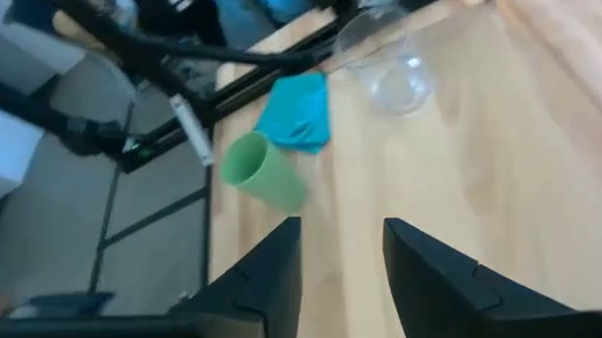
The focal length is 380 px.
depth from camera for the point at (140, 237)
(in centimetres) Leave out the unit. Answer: 226.0
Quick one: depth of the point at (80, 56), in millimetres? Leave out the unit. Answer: 4557
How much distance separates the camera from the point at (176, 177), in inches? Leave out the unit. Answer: 92.8
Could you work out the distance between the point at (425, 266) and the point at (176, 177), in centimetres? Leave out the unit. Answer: 241.1
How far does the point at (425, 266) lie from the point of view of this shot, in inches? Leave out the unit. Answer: 3.1
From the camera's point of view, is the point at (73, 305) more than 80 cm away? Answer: yes
